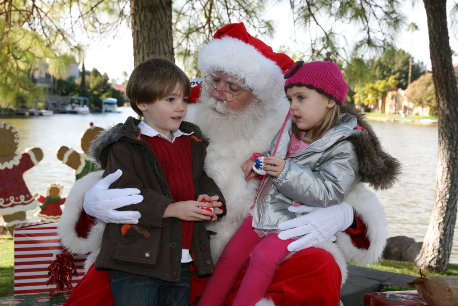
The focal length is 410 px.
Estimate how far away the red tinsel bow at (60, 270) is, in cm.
254.9
